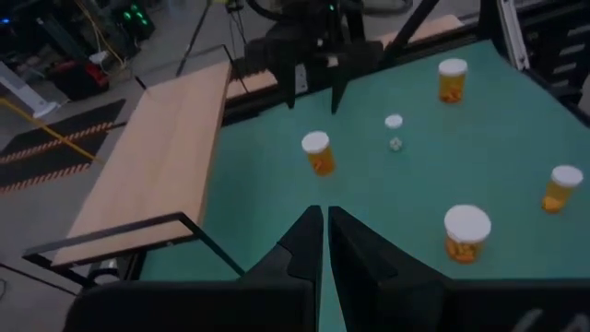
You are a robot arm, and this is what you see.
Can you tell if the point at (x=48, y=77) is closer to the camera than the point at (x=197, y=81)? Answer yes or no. No
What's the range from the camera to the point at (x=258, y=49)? 0.4 m
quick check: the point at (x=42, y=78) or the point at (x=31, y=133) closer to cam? The point at (x=31, y=133)
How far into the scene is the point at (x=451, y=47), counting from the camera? 0.6 m
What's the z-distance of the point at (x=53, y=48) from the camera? 3.5 m
